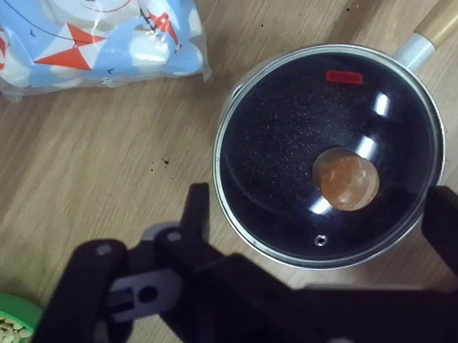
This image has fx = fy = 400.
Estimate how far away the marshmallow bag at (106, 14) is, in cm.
28.1
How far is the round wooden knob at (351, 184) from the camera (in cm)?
24.9
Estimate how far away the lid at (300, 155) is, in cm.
28.0
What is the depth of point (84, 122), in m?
0.35
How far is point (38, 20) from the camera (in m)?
0.26
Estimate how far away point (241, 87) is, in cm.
26.8
